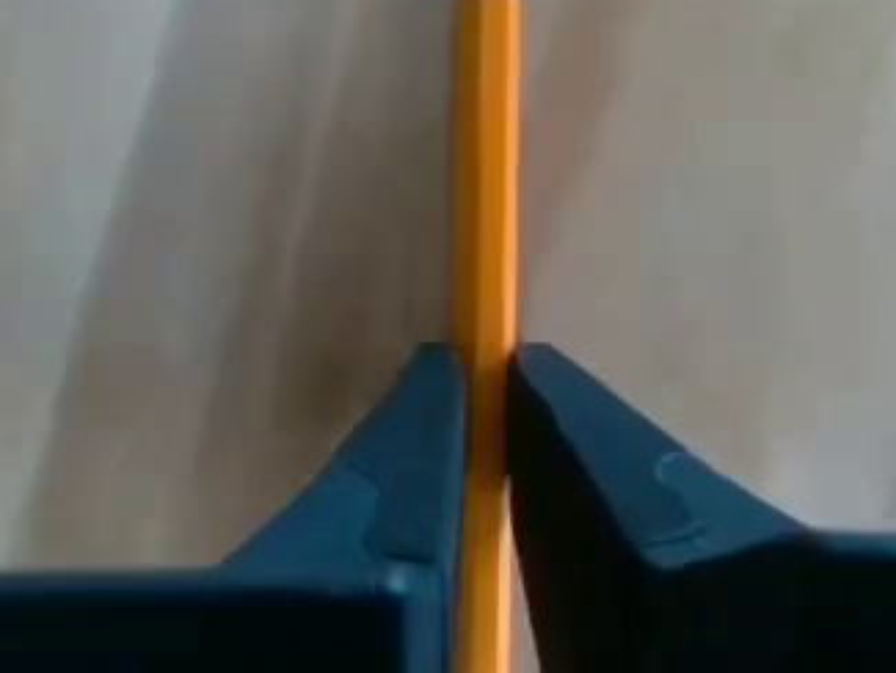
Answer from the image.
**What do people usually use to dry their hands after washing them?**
A towel

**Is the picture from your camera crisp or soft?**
It is soft and blurry, with little fine detail visible.

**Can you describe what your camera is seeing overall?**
A long, straight orange stick that looks like a pencil runs up and down the view between two dark gripper fingers. Behind it is a pale, blurry surface with soft brownish-grey streaks or shadows.

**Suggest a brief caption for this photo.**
Gripper closing on an orange stick

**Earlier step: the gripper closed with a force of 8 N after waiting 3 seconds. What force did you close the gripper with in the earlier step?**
I closed the gripper with a force of 8 N.

